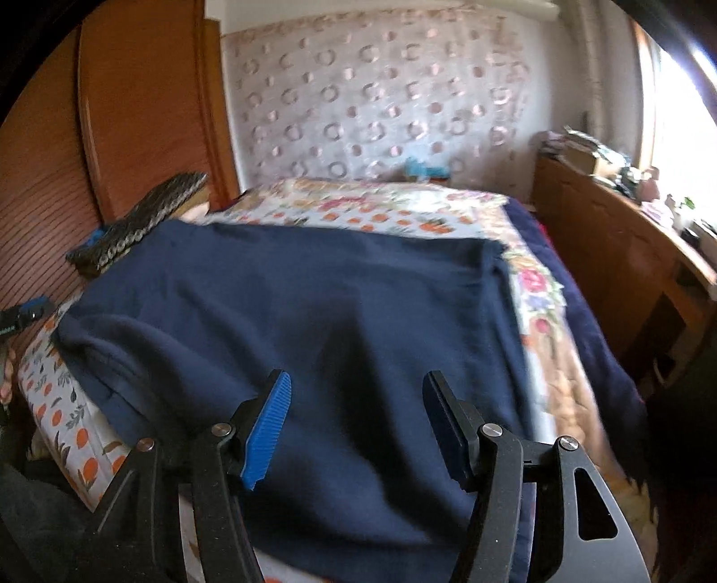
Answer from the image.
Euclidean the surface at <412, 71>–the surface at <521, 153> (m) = 1.0
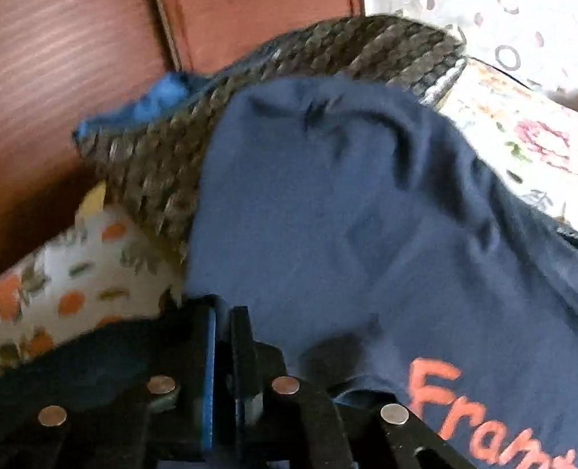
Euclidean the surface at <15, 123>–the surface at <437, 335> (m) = 0.8
